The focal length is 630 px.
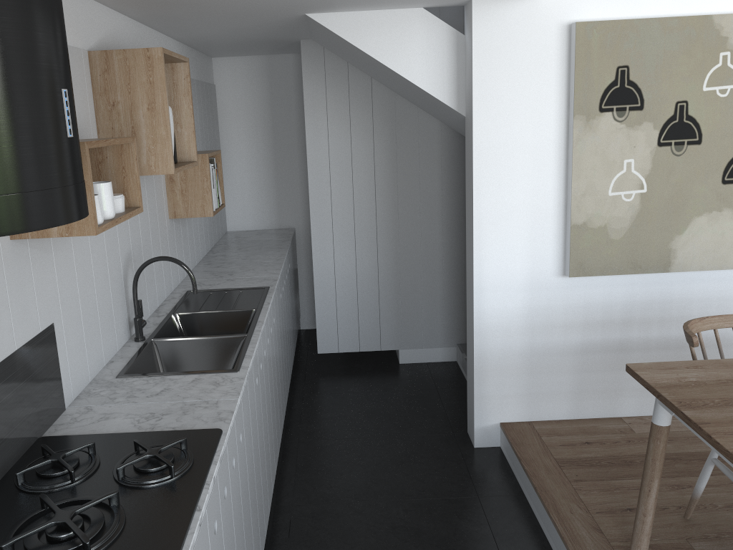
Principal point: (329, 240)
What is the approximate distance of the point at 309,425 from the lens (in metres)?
3.75

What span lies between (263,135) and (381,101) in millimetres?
1263

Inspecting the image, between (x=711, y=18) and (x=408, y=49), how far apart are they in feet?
4.57

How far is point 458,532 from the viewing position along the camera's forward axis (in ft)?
8.96

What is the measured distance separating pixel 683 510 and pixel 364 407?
1833 mm

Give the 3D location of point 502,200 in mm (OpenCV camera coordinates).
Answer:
(855, -200, 3146)

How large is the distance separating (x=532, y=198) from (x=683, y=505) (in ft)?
4.86

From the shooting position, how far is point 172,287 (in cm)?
347

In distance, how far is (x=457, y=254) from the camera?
14.5ft

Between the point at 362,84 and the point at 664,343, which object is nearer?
the point at 664,343

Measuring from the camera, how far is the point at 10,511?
1.52m

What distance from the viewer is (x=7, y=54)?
3.50 ft

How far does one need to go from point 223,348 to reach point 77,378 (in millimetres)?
656

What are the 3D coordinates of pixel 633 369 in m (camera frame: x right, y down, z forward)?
(1.04, 0.44, 2.15)

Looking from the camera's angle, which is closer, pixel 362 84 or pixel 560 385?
pixel 560 385

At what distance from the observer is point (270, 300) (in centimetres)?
320

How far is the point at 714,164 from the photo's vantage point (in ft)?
10.0

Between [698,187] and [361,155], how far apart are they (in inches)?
79.8

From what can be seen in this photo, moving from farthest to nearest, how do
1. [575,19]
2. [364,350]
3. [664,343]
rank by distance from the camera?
1. [364,350]
2. [664,343]
3. [575,19]

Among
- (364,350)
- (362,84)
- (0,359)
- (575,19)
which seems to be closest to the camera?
(0,359)

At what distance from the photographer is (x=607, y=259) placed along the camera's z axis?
3.14 m

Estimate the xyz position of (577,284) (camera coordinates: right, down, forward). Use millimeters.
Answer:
(1263, 222, 3228)
